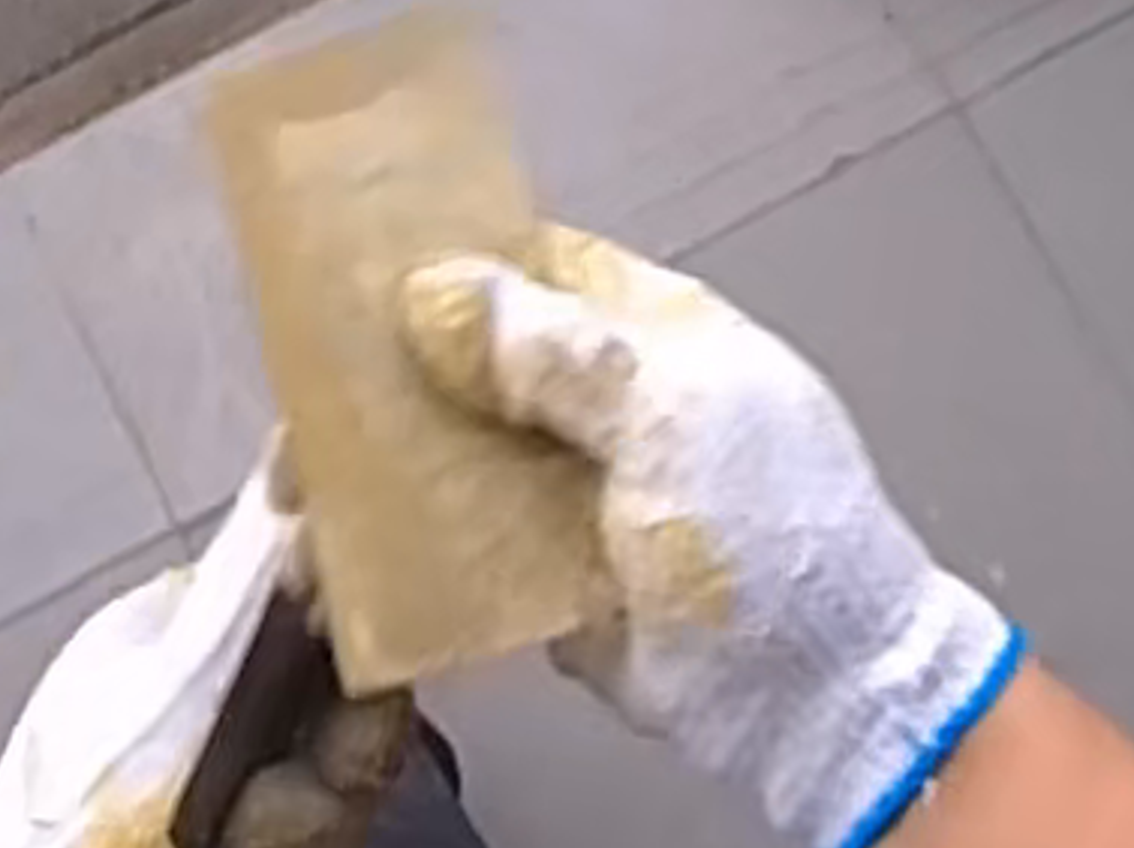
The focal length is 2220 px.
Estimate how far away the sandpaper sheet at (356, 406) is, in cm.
46.1
